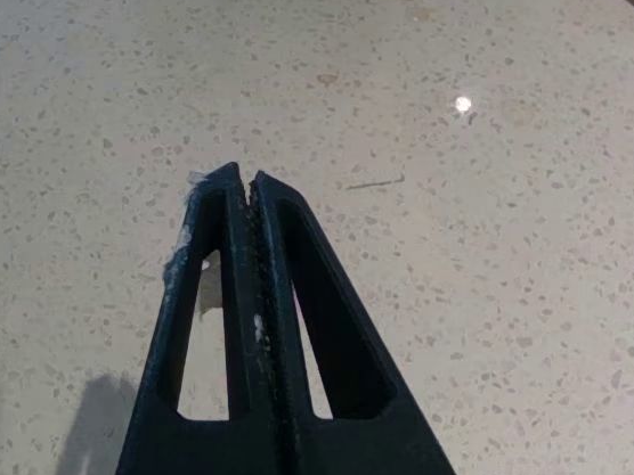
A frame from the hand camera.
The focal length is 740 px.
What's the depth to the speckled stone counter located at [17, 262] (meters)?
~0.279m
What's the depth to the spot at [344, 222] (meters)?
~0.311m
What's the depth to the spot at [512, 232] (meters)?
~0.320m
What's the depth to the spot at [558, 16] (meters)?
~0.386m
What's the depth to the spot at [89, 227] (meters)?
~0.292m
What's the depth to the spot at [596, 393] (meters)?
~0.293m
